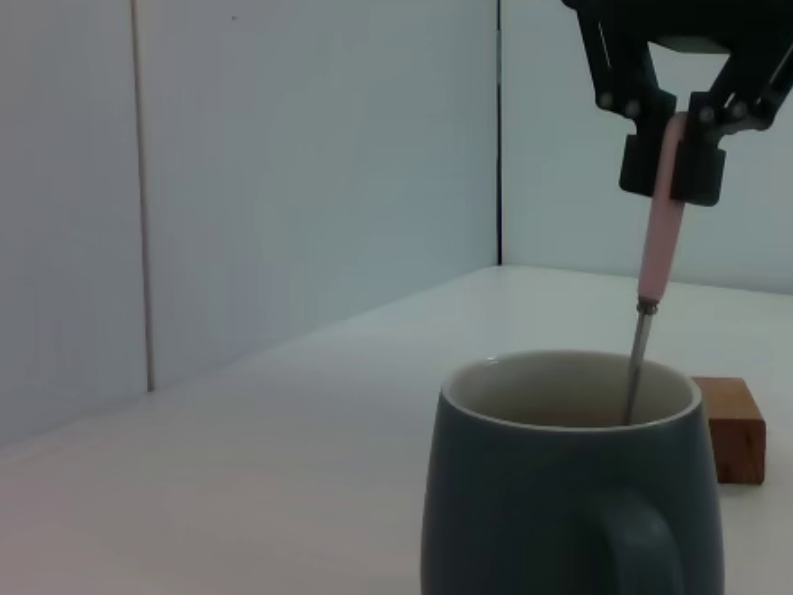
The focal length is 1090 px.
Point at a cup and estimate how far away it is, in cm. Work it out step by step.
Position in the image: (558, 507)
Opposite edges: (428, 479), (714, 479)
Span in the image = 714 − 428 = 286 px
Actual span ≈ 8.3 cm
Depth = focal length × actual span / span in the image = 1090 × 8.3 / 286 = 31.6 cm
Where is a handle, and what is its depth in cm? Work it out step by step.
Position in the image: (646, 554)
Opposite edges: (614, 556), (675, 542)
Span in the image = √((675 − 614)² + (556 − 542)²) = 63 px
Actual span ≈ 1.6 cm
Depth = focal length × actual span / span in the image = 1090 × 1.6 / 63 = 27.7 cm
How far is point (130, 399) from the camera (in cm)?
61.3
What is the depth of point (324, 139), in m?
0.738
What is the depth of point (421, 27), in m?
0.827
